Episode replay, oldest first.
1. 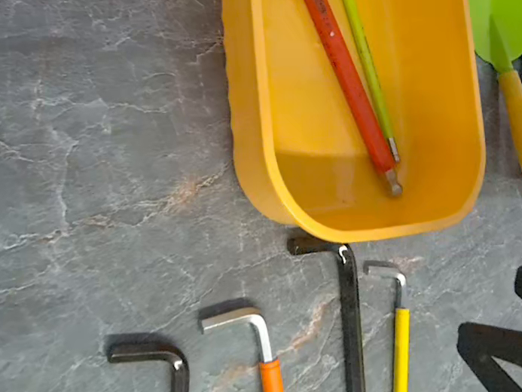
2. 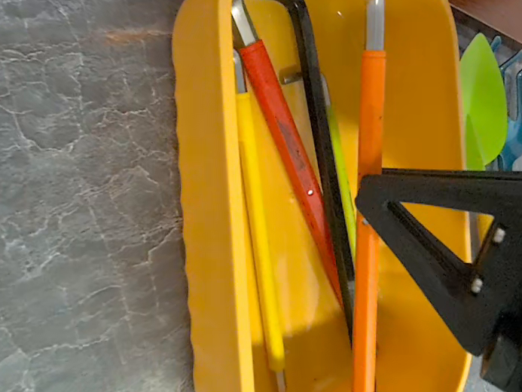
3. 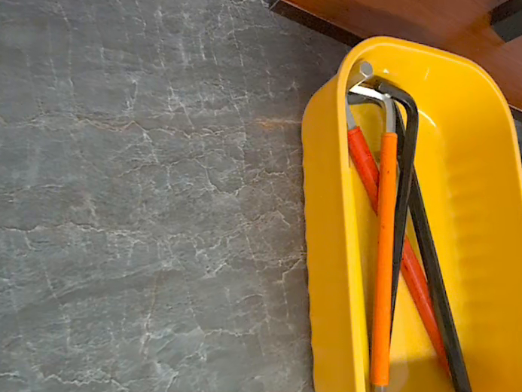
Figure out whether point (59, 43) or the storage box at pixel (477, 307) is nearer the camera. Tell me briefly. Going with point (59, 43).
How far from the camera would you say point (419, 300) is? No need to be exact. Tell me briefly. That's 36 centimeters.
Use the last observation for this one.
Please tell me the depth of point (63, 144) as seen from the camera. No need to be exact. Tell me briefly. It's 28 centimeters away.
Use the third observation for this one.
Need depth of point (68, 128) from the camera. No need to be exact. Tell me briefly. Close to 28 centimeters.
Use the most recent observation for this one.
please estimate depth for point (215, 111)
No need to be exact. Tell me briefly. It's about 32 centimeters away.
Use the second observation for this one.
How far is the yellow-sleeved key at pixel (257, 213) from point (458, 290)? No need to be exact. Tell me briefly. They're about 12 centimeters apart.
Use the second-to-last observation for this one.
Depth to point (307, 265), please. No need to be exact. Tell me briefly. 30 centimeters or so.
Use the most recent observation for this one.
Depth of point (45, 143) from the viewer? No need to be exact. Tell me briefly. About 28 centimeters.
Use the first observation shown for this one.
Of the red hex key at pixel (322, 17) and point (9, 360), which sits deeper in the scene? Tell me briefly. Farther: the red hex key at pixel (322, 17)
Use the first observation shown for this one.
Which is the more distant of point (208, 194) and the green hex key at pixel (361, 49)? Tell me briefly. Farther: the green hex key at pixel (361, 49)
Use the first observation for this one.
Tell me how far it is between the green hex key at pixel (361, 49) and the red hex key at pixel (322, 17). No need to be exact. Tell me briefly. 4 centimeters
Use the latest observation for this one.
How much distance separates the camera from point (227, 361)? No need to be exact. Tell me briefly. Point (227, 361) sits about 30 centimeters away.
